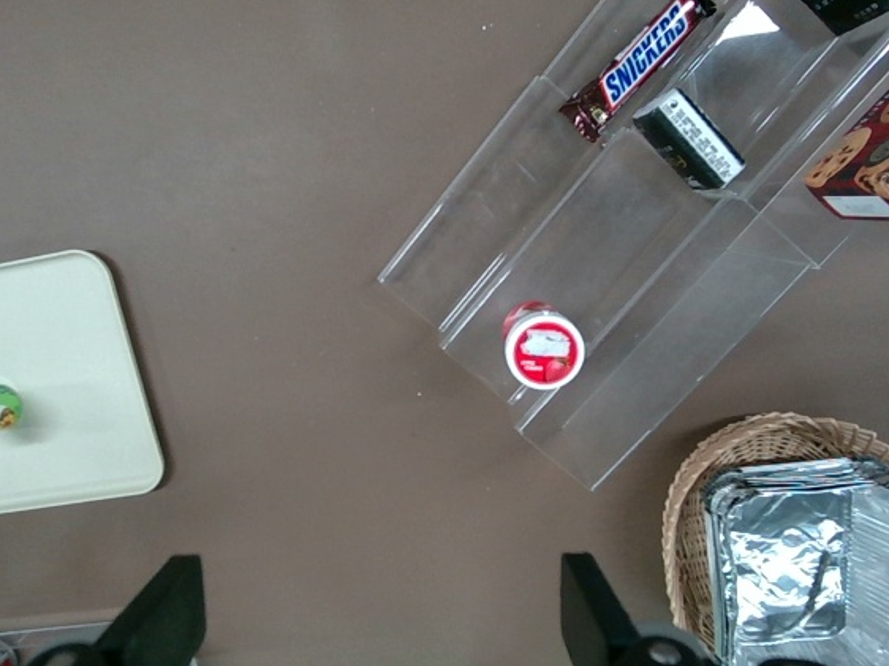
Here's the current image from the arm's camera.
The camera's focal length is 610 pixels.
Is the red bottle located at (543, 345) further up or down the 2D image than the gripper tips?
Up
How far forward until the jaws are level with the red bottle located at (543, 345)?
About 0.280 m
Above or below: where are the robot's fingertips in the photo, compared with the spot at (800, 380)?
Below
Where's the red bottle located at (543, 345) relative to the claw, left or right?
Right
